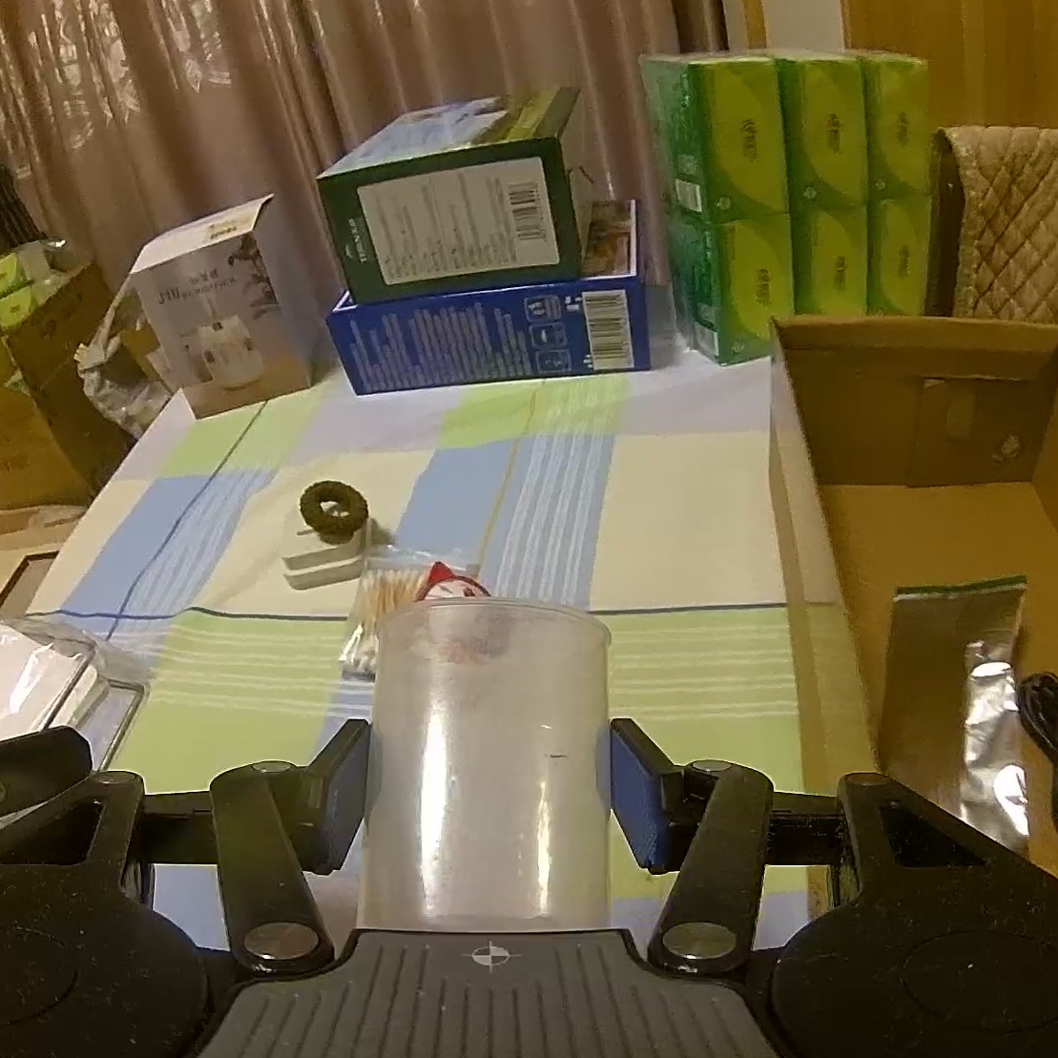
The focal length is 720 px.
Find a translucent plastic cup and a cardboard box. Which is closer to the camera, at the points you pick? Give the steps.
Translucent plastic cup: pixel (488, 750), depth ≈ 12.1 cm
Cardboard box: pixel (584, 324), depth ≈ 56.7 cm
Comparison: 12.1 < 56.7
Closer to the camera: translucent plastic cup
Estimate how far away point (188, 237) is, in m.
0.593
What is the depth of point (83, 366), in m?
1.100
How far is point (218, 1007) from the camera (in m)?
0.049
